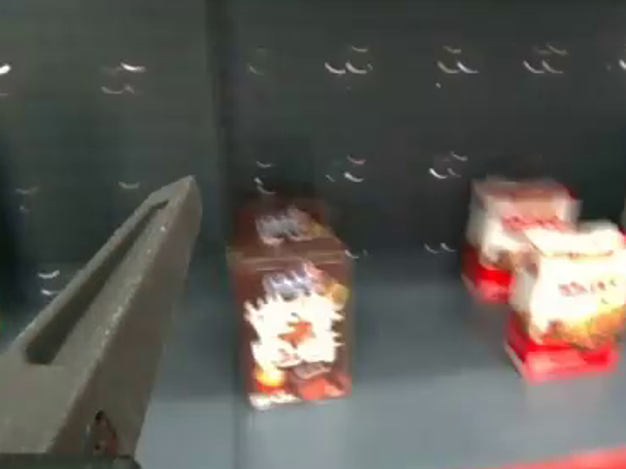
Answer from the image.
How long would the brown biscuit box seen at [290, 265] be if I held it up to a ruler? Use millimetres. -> 179 mm
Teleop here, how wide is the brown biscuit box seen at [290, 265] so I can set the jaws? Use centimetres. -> 8.6 cm
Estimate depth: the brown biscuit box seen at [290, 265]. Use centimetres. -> 41.8 cm
